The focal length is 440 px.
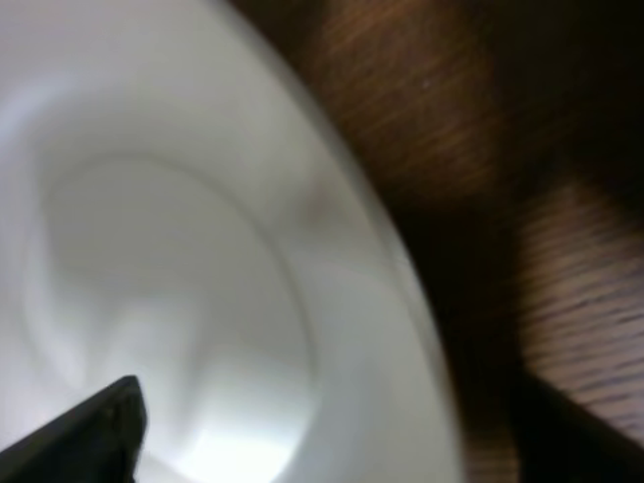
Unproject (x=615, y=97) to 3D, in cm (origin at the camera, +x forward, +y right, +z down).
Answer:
(8.2, 5.6, -2.7)

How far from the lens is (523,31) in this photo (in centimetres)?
8.6

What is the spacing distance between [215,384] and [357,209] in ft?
0.219

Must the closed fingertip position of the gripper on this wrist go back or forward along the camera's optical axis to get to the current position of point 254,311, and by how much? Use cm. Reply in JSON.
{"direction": "forward", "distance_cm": 2.0}

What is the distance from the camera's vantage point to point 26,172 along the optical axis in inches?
5.28

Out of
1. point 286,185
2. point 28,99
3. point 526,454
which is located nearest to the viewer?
point 526,454

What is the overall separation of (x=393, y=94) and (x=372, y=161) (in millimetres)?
16

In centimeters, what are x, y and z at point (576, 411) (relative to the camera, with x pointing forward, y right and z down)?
(7.4, 4.3, 2.9)

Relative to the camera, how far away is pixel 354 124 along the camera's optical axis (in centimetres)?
10.2

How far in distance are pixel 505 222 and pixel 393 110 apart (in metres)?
0.035

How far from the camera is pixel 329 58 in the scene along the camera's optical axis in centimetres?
10.1

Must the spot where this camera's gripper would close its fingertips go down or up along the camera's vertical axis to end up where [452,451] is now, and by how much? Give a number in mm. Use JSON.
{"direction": "down", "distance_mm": 17}

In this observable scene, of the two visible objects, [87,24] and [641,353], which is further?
[87,24]

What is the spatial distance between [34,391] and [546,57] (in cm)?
18.5

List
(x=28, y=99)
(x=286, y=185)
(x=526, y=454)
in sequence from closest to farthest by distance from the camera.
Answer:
(x=526, y=454) → (x=286, y=185) → (x=28, y=99)

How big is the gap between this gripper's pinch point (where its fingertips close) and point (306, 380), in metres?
0.019

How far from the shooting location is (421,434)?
0.106m

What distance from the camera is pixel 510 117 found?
0.089 meters

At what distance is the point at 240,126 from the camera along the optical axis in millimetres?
106

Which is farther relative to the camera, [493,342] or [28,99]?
[28,99]

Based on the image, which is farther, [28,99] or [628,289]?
[28,99]

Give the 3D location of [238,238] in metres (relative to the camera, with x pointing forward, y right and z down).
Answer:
(0.113, -0.022, -0.001)

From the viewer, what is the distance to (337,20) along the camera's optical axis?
0.324 feet

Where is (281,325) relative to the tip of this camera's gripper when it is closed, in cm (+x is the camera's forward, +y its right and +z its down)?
(1.8, -1.0, -1.3)

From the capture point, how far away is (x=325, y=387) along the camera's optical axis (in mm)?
112

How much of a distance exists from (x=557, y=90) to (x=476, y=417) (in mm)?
75

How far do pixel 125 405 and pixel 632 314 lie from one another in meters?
0.104
